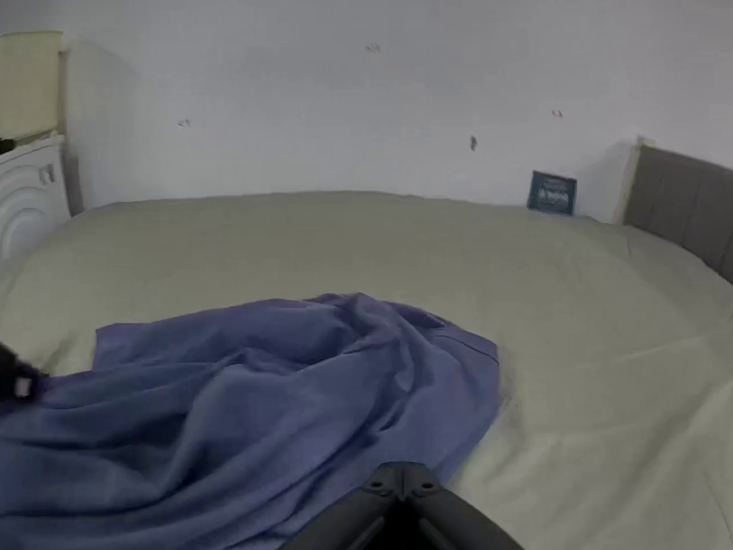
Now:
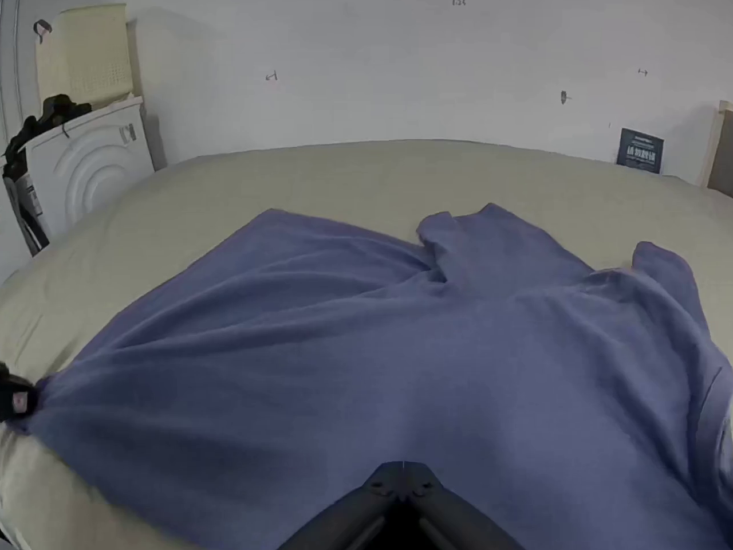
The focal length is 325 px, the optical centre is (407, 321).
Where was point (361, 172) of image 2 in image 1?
[242, 237]
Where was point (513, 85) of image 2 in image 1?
[421, 131]
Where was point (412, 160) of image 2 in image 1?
[301, 219]
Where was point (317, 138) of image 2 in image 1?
[224, 188]
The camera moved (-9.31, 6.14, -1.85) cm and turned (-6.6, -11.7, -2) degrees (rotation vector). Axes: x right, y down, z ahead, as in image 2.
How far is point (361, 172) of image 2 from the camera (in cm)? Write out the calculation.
Match in image 1: (242, 237)
Lens distortion: too large to triangulate
Depth by eye ≈ 58.2 cm
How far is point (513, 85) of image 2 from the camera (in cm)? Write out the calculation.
Match in image 1: (421, 131)
Lens distortion: too large to triangulate
Depth by eye ≈ 80.0 cm
